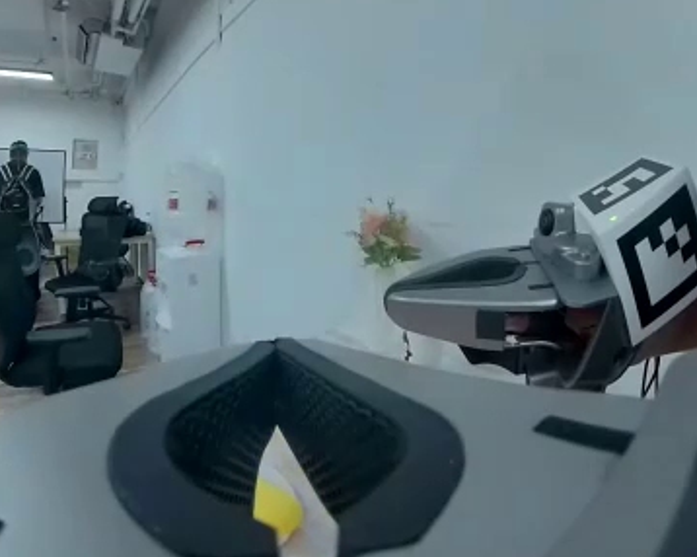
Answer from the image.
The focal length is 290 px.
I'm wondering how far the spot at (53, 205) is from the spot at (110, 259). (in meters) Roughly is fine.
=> 1.3
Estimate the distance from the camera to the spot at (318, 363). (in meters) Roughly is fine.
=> 0.1
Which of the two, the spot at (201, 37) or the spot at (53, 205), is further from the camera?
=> spot at (53, 205)
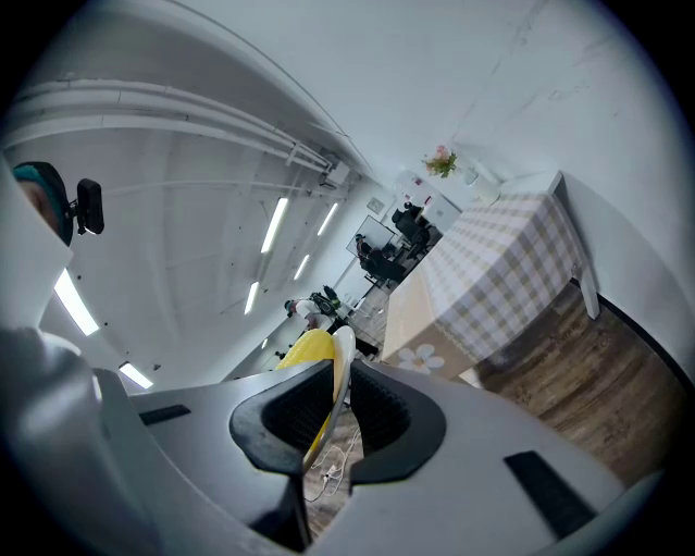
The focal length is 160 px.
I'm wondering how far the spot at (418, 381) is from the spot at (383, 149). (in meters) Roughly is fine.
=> 1.8
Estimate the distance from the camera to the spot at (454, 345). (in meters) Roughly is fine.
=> 0.5
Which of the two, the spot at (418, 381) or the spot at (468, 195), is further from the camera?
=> spot at (468, 195)
